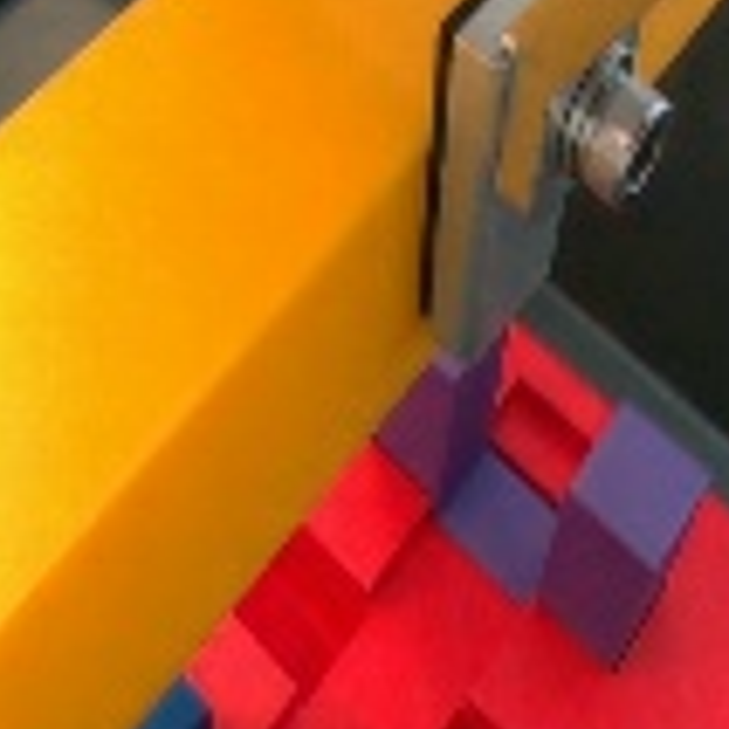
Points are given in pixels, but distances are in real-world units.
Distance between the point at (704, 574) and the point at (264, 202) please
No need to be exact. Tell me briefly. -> They're about 0.28 m apart.
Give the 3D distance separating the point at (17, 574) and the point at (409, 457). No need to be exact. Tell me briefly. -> Roughly 0.27 m in a straight line.
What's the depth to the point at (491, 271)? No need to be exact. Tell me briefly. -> Around 0.13 m.
